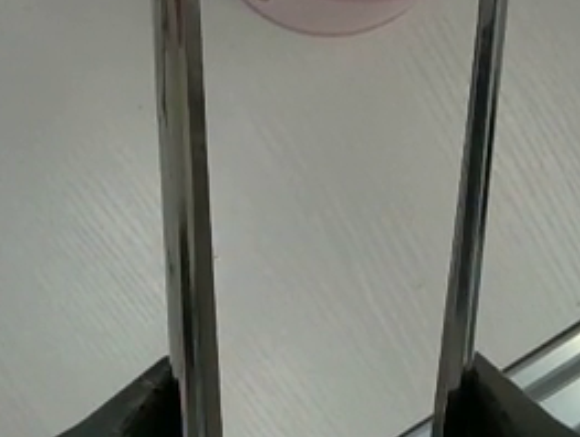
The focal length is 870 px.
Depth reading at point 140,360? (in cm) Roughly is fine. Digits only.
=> 39
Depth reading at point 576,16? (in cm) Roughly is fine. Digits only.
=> 37
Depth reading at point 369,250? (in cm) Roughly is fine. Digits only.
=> 38
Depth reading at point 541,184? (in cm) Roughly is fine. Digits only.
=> 38
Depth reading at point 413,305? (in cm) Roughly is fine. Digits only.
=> 39
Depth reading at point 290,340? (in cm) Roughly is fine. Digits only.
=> 39
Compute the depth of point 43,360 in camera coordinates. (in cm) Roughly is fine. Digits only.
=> 39
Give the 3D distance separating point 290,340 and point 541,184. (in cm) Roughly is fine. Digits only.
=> 13
